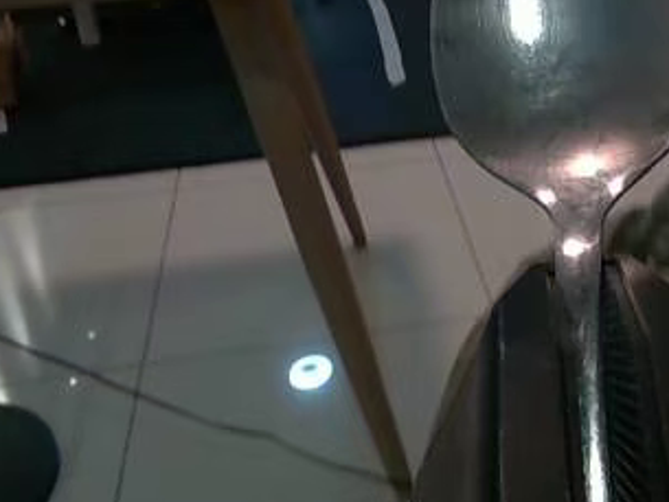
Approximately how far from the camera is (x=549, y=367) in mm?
82

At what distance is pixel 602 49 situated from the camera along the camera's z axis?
114 millimetres

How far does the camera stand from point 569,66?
0.380ft

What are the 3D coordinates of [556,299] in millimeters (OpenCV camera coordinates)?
(23, 5, 91)

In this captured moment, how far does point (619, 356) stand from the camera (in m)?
0.08

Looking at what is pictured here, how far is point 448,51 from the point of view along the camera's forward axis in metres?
0.12

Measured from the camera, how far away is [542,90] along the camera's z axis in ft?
0.39

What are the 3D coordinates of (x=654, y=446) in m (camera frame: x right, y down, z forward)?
(0.027, 0.016, 0.073)

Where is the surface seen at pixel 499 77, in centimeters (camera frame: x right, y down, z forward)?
(2.3, -2.4, 12.1)

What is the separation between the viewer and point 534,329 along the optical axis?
0.284ft

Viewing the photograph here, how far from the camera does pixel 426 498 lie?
0.251 feet

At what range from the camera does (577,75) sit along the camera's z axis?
0.12 m
